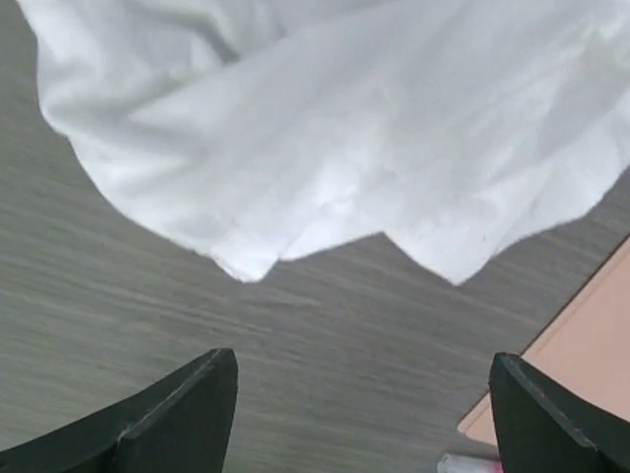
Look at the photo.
the white cloth at pixel (273, 94) axial distance ahead of gripper - 2.5 inches.
fingertip-to-white cloth at pixel (273, 94) lateral offset - 1.0 inches left.
